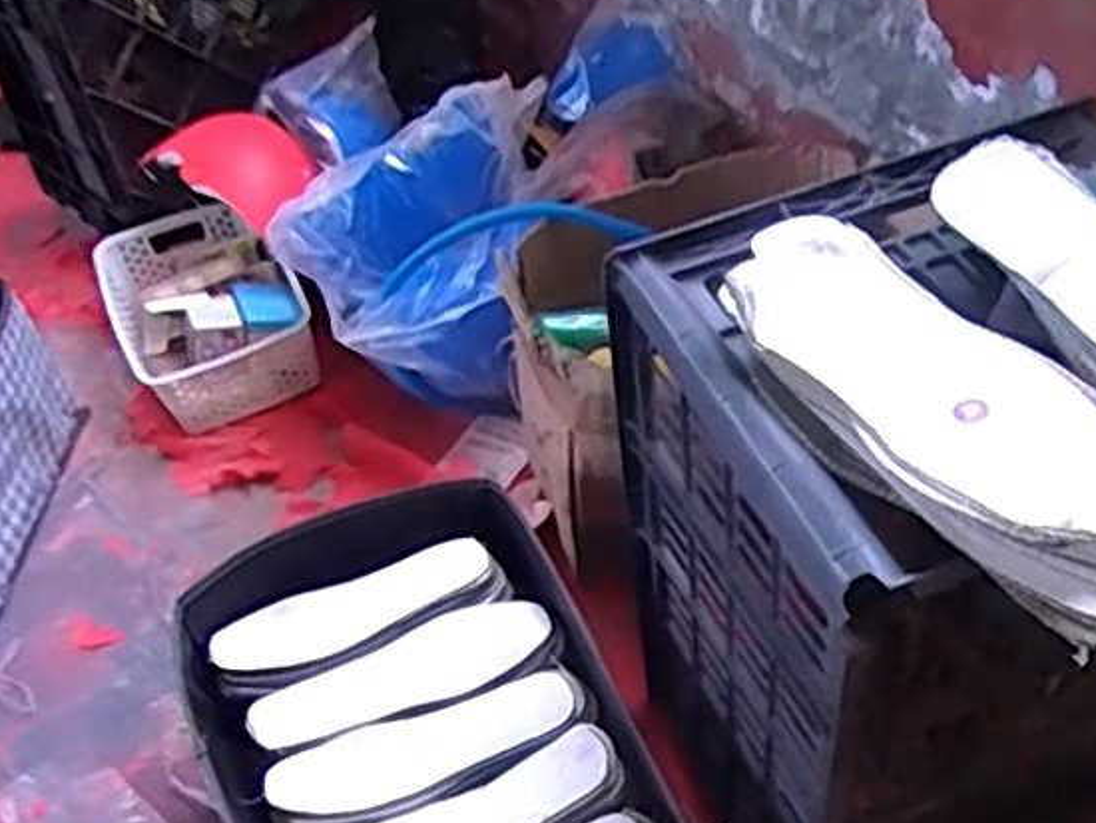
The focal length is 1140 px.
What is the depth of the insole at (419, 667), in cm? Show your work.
Edges: (252, 738), (549, 616)
Physical span ≈ 24.5 cm
Span in the image = √((549 − 252)² + (738 − 616)²) = 321 px
Distance from the camera = focal length × physical span / span in the image = 1140 × 24.5 / 321 = 87.0 cm
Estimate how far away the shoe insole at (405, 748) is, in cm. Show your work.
Edges: (269, 807), (585, 702)
Physical span ≈ 23.9 cm
Span in the image = √((585 − 269)² + (807 − 702)²) = 333 px
Distance from the camera = focal length × physical span / span in the image = 1140 × 23.9 / 333 = 81.8 cm
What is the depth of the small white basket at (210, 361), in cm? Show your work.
Edges: (170, 215), (248, 417)
Physical span ≈ 24.8 cm
Span in the image = √((248 − 170)² + (417 − 215)²) = 217 px
Distance from the camera = focal length × physical span / span in the image = 1140 × 24.8 / 217 = 130.3 cm
